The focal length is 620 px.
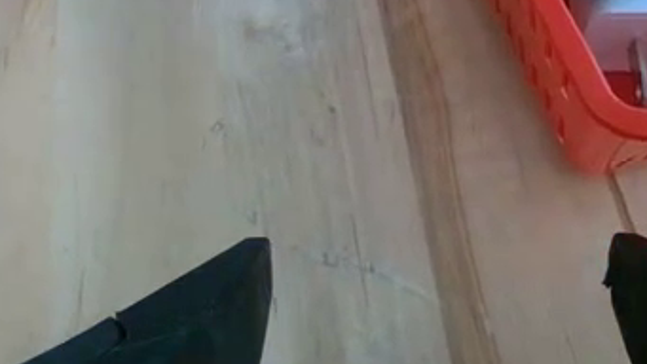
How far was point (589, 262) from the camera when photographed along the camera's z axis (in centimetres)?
13.1

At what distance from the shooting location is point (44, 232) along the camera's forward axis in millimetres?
158

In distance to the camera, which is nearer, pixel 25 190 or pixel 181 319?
pixel 181 319

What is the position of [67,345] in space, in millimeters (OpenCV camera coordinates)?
(-28, 18, 71)

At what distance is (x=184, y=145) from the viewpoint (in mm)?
160

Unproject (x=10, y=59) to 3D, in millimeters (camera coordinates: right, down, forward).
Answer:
(-85, -34, 178)

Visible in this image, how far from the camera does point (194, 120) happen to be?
162 mm

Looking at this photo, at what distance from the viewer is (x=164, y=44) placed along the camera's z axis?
17.2 cm

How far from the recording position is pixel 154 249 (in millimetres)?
151

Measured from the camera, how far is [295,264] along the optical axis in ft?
0.47

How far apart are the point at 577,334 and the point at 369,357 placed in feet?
0.15

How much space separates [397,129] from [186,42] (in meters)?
0.06

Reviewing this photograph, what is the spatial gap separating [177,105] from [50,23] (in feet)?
0.16

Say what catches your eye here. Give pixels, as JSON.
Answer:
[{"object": "red basket", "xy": [553, 74]}]

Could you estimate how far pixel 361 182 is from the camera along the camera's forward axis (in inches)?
5.84

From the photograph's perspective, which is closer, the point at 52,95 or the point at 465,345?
the point at 465,345

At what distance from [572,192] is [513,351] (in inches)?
1.53

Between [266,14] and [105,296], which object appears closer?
[105,296]
